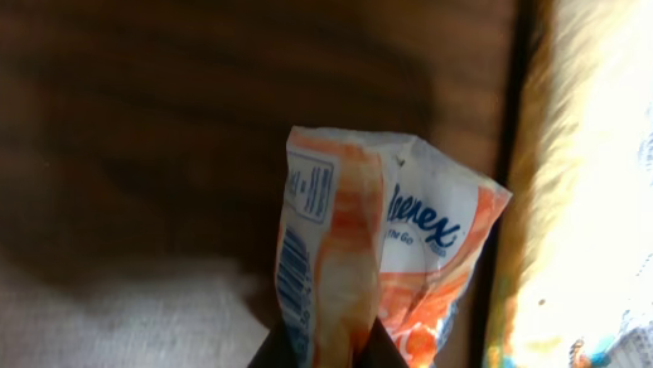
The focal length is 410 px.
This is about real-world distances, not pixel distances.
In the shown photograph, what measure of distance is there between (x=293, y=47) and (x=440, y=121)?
0.163ft

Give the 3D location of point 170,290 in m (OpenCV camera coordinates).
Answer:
(-0.041, 0.028, 0.106)

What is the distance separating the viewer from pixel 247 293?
11.3 cm

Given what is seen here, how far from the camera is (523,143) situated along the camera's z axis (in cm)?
11.4

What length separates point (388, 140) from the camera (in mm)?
90

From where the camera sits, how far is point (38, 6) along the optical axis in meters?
0.083

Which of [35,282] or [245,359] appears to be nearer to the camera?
[35,282]

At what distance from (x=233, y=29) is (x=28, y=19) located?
0.137 feet

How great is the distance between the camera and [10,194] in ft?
0.289

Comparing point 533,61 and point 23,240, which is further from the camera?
point 533,61

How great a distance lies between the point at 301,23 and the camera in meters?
0.103

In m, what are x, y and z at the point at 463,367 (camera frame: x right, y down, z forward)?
(0.049, 0.066, 0.145)

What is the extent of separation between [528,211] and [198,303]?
0.093 meters

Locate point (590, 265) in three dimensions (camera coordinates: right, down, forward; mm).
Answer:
(74, 23, 114)

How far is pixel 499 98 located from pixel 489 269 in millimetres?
55

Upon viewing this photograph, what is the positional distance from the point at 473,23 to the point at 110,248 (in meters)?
0.116

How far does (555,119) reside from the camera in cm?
10.6

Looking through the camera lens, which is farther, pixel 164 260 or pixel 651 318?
pixel 651 318

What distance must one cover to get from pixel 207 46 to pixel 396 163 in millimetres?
52

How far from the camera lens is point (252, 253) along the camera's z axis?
0.111 metres

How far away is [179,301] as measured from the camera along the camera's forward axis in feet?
0.351
